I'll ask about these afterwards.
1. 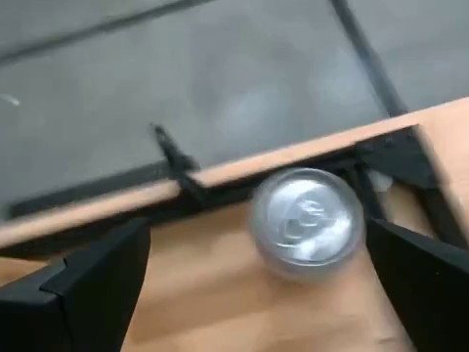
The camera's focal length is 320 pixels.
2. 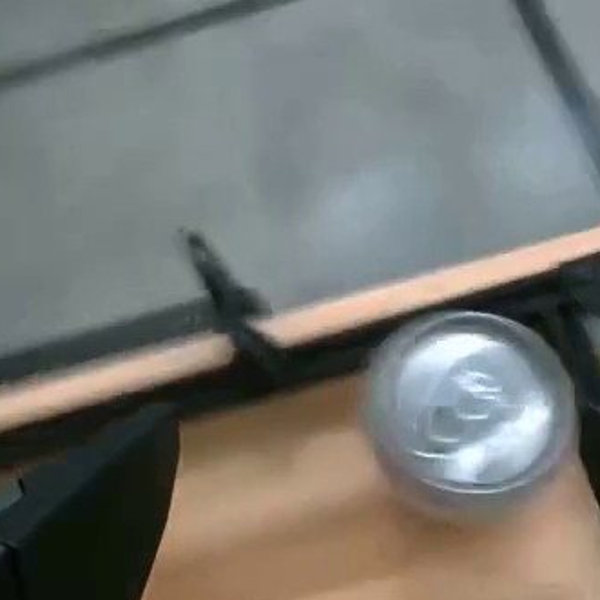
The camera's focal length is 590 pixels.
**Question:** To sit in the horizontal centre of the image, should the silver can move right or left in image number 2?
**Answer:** left

